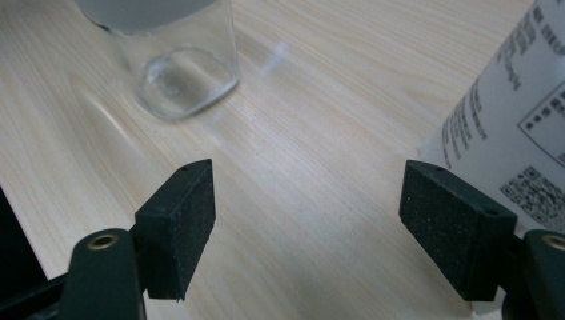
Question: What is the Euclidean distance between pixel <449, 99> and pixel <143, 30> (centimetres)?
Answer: 20.4 centimetres or so.

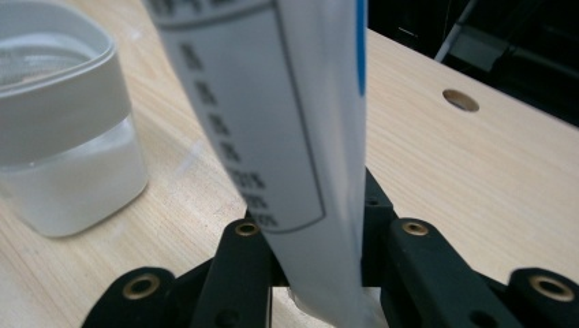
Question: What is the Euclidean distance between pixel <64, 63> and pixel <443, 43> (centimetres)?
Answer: 175.9 centimetres or so.

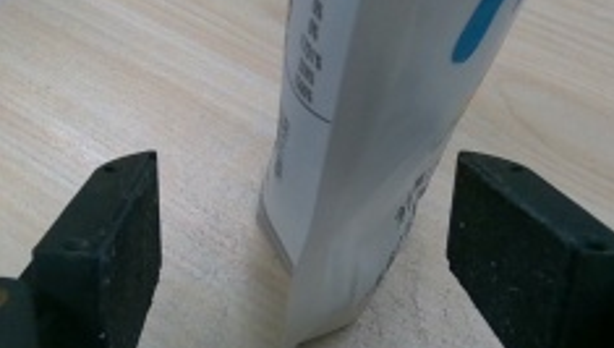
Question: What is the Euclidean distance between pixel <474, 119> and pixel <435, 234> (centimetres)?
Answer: 5.0 centimetres or so.

